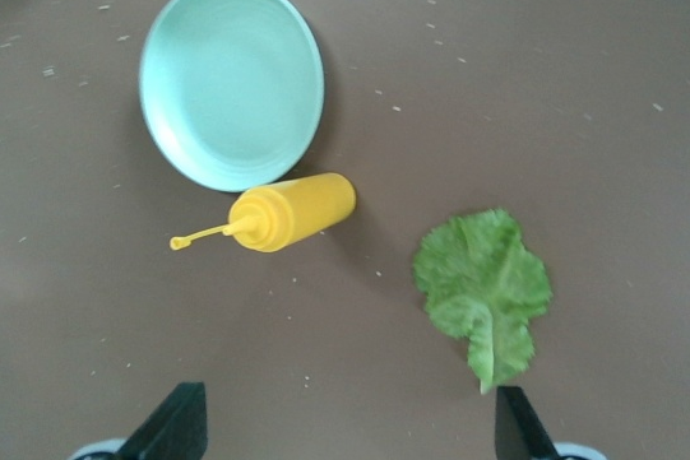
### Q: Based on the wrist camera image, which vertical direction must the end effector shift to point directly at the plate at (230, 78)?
up

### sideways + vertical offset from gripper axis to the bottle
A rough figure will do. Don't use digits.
sixty-three millimetres left, then forty-one millimetres up

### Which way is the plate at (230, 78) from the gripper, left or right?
left

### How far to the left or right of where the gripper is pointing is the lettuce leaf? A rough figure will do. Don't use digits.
one hundred one millimetres right

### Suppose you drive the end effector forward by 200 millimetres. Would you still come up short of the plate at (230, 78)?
yes

